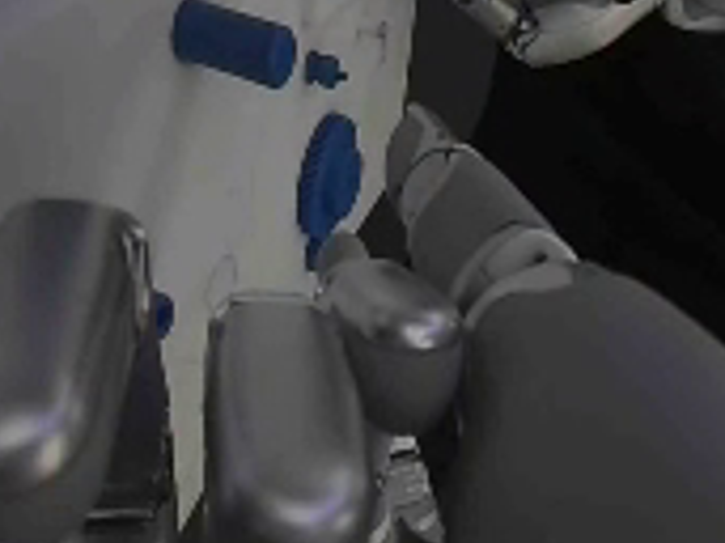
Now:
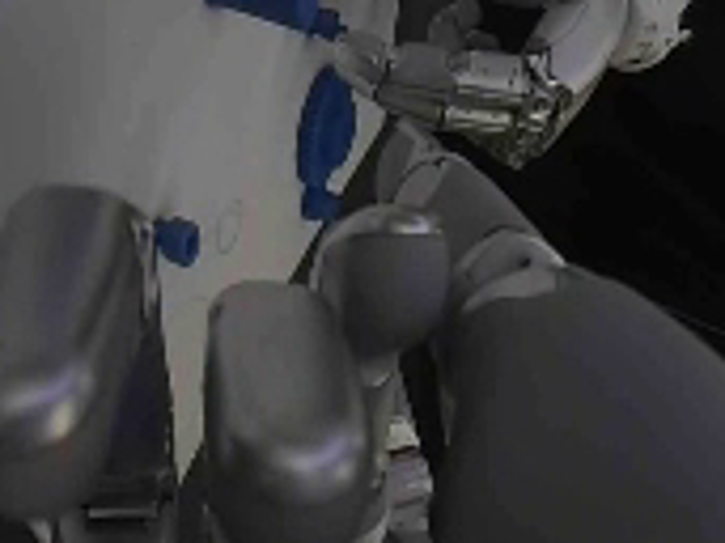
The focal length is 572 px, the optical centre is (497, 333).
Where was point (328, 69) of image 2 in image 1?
[329, 118]
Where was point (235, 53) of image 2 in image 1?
[217, 111]
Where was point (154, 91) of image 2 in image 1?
[122, 156]
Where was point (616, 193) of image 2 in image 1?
[643, 232]
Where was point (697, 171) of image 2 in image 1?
out of view
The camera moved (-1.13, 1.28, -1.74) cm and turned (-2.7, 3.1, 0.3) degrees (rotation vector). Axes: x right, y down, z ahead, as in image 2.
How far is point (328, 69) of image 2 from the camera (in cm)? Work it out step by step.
Same point in image 1: (329, 118)
Lens distortion: too large to triangulate
Depth ≈ 30.6 cm
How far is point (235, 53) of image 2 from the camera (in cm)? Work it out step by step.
Same point in image 1: (217, 111)
Lens distortion: too large to triangulate
Depth ≈ 19.3 cm
